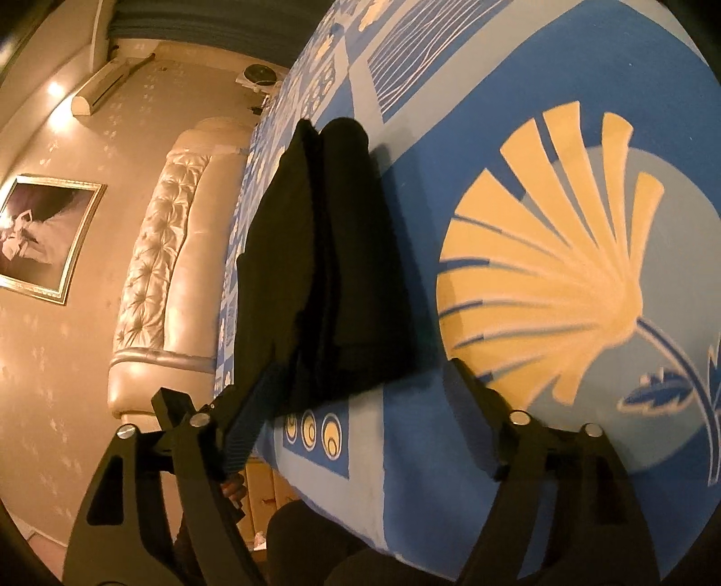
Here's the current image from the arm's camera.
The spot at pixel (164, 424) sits 28 cm from the camera.
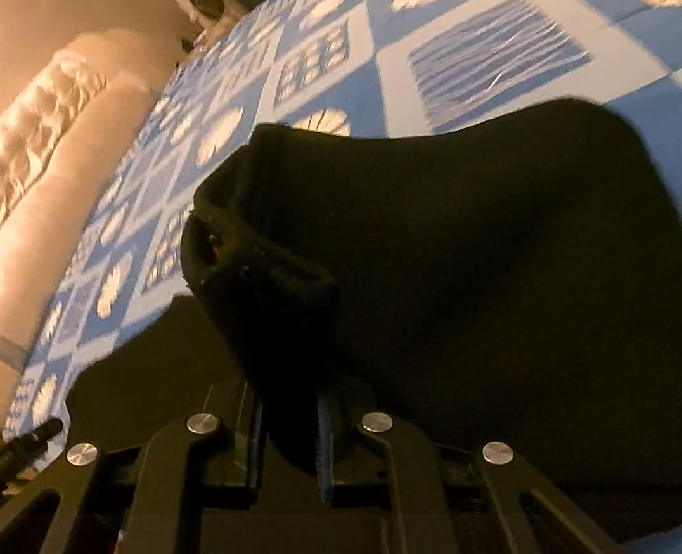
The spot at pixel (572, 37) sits 22 cm from the camera.
